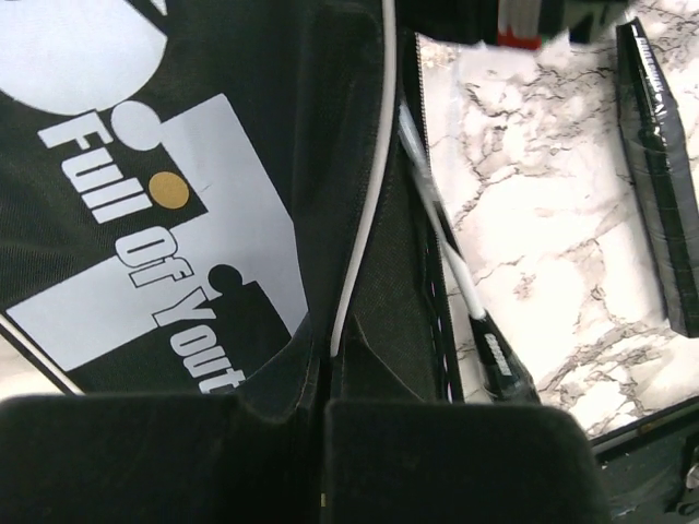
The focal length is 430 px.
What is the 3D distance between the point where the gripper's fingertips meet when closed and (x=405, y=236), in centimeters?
6.4

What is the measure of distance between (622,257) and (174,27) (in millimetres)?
267

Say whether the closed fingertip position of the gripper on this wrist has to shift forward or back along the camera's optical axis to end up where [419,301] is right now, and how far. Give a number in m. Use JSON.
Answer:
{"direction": "forward", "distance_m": 0.062}

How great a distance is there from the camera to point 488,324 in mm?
225

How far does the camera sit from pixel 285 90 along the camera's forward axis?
0.153m

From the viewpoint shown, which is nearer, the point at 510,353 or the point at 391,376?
the point at 391,376

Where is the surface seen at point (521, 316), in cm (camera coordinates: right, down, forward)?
(9.8, 2.8, 24.7)

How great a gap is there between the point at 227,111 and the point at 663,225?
0.793 feet

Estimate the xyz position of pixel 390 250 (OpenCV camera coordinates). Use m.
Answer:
(0.017, -0.008, 0.194)

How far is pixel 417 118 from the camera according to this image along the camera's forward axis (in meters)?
0.177

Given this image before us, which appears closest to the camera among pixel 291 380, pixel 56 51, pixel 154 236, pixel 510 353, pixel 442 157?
pixel 291 380

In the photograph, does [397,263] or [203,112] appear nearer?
[203,112]

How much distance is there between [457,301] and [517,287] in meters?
0.039

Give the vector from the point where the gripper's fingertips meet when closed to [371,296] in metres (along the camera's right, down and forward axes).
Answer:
(0.015, -0.005, 0.049)

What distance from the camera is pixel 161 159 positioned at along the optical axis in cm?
15.3

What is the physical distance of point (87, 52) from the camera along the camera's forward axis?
0.446 ft

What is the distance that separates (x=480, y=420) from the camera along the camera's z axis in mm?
33

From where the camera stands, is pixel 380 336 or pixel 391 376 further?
pixel 380 336

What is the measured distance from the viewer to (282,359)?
9.9 centimetres

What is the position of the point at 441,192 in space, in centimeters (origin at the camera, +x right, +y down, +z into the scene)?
(4.2, -3.5, 20.2)

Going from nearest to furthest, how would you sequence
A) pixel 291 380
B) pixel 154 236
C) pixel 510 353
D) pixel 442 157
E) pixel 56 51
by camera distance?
pixel 291 380
pixel 56 51
pixel 154 236
pixel 442 157
pixel 510 353

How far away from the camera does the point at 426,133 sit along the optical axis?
18.8 cm

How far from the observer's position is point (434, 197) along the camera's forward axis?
19.0cm

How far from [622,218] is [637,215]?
0.012 meters

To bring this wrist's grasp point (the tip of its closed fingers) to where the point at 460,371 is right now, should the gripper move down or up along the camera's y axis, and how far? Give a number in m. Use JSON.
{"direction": "down", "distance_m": 0.041}

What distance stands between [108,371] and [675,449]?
0.441 metres

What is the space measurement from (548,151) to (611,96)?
4.6 centimetres
